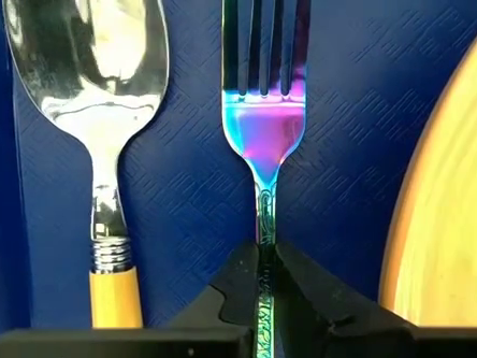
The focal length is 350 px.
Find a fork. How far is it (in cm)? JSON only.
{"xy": [262, 109], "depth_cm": 10.3}
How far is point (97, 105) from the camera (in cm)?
10.7
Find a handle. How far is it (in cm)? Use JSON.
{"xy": [114, 289], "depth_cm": 11.1}
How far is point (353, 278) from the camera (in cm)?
11.4
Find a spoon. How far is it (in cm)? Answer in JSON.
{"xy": [88, 43], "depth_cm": 10.2}
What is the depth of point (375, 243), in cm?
11.3
